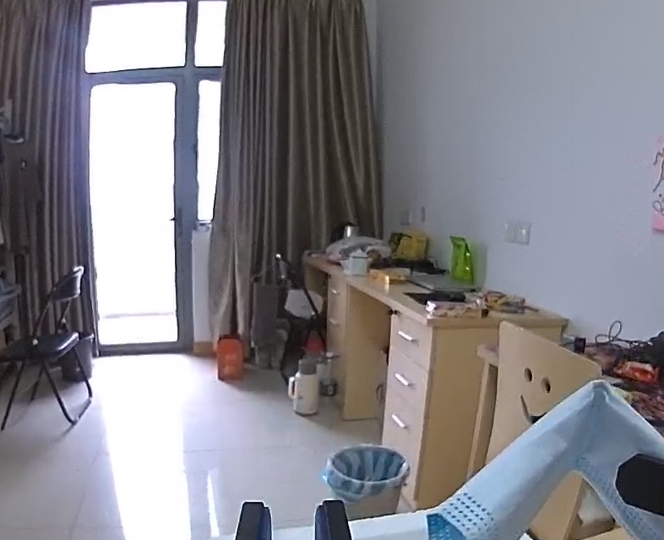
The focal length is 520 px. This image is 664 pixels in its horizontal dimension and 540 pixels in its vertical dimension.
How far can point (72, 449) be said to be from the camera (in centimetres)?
202.9

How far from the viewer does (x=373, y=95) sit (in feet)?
11.903

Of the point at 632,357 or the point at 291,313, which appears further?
the point at 291,313

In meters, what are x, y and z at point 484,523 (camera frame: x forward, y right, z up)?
(0.130, 0.045, -0.069)

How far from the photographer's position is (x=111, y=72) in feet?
10.700

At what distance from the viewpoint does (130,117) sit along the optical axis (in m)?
3.354

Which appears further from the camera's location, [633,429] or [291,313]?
[291,313]

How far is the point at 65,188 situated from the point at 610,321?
316.0 centimetres

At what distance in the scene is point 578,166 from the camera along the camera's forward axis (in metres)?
1.705

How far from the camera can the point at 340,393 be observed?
261.3 centimetres

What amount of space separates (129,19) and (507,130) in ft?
8.891

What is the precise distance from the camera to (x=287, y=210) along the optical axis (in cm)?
349.6

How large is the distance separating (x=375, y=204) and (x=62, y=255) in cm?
215.1

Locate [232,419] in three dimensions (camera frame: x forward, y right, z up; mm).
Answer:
(2479, -493, -738)

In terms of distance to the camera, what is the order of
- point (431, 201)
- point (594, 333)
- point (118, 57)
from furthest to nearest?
point (118, 57) → point (431, 201) → point (594, 333)

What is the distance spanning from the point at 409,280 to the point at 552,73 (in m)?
1.117

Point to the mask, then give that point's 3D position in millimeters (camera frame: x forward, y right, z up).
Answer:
(557, 462), at (152, 76, -60)

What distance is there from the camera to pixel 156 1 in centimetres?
329.1
